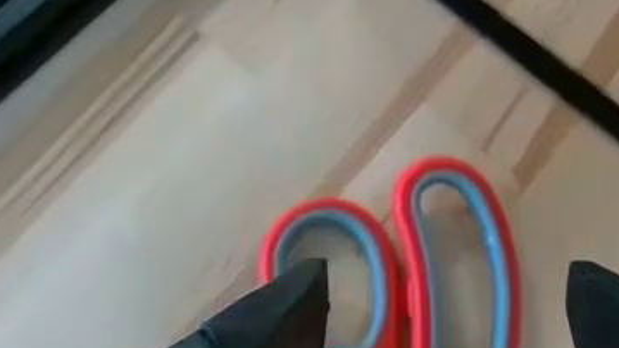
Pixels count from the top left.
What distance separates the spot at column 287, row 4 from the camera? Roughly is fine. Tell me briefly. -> 19 cm or so.
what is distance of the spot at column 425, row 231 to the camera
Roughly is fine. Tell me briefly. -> Close to 16 cm.
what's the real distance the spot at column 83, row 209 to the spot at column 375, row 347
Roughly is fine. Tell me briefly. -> They're about 9 cm apart.
